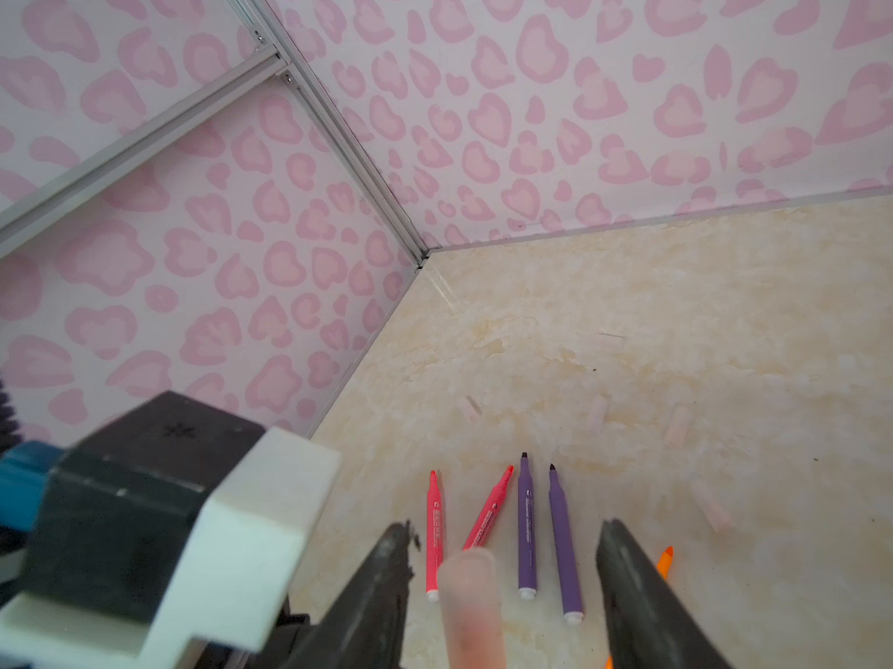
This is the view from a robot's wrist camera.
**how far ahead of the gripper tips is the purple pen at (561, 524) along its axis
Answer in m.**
0.175 meters

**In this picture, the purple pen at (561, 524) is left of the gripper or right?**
right

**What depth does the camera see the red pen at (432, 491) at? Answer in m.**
0.433 meters

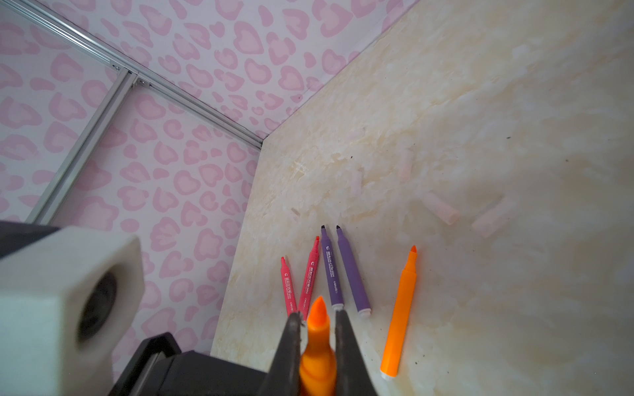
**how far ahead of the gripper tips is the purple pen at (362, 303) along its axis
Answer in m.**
0.117 meters

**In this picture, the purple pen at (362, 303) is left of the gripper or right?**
right

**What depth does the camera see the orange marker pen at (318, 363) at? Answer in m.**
0.065 meters

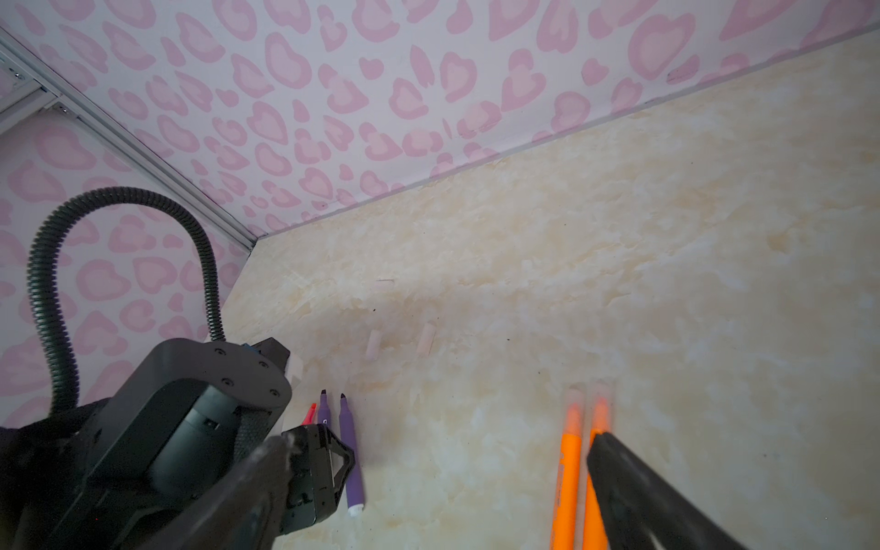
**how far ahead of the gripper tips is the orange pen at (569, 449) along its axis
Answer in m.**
0.103 meters

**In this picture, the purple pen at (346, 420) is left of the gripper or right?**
left

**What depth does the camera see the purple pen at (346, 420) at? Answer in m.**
0.362 meters

